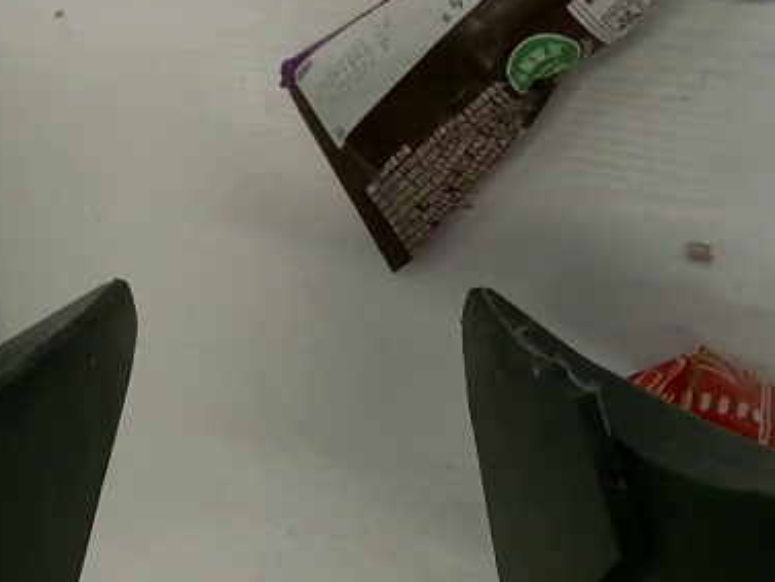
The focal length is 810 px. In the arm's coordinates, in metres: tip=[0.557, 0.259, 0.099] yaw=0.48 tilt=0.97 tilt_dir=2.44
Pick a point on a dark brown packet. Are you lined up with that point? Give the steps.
Dark brown packet: at (406, 159)
Where the gripper would land, going straight down: (439, 277)
Offset right in the picture ≈ -0.001 m
Offset up in the picture ≈ 0.030 m
Picture right, in the arm's axes = (cos(yaw), sin(yaw)) = (cos(0.48), sin(0.48)) = (0.887, 0.462)
Picture up, in the arm's axes = (-sin(yaw), cos(yaw)) = (-0.462, 0.887)
Move = offset right × picture right + offset up × picture up = -0.001 × (0.887, 0.462) + 0.030 × (-0.462, 0.887) = (-0.015, 0.026) m
New position = tip + move = (0.557, 0.259) + (-0.015, 0.026) = (0.542, 0.285) m
Distance to move = √((-0.015)² + 0.026²) = 0.030 m
Lined up (within 0.02 m)? 0.030 ≥ 0.02, so no
